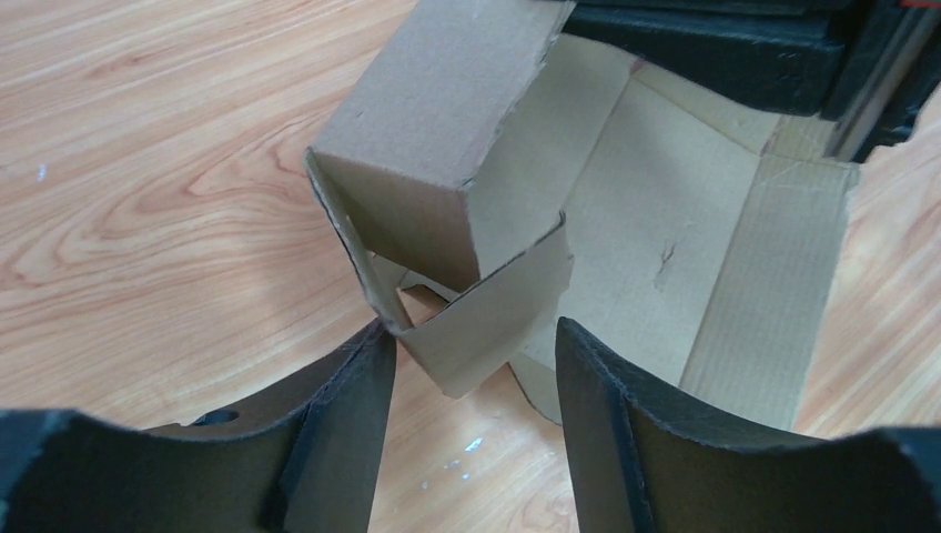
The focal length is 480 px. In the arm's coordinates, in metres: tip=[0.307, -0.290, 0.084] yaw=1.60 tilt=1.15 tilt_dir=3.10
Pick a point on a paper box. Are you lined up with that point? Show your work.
Paper box: pixel (544, 180)
Where the gripper would land if it went straight down: (448, 349)
Error right in the picture ~ 0.046 m
Error up in the picture ~ 0.087 m
Picture right, in the arm's axes = (cos(yaw), sin(yaw)) = (cos(1.60), sin(1.60)) = (-0.029, 1.000)
Picture up, in the arm's axes = (-sin(yaw), cos(yaw)) = (-1.000, -0.029)
Move = error right * picture right + error up * picture up = 0.046 * (-0.029, 1.000) + 0.087 * (-1.000, -0.029) = (-0.088, 0.043) m
Goal = tip + move = (0.307, -0.290) + (-0.088, 0.043) = (0.219, -0.247) m
Distance to move = sqrt((-0.088)**2 + 0.043**2) = 0.098 m
Lined up (within 0.02 m)? 0.098 >= 0.02, so no
